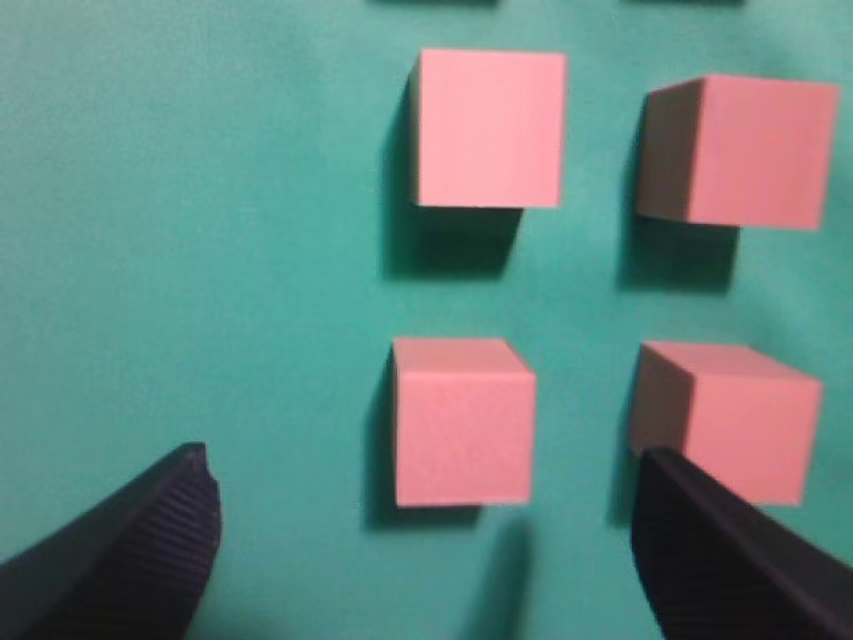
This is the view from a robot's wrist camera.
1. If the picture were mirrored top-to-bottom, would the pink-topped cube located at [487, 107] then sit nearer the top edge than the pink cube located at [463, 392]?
no
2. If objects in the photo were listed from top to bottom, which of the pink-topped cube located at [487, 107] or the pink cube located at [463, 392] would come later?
the pink cube
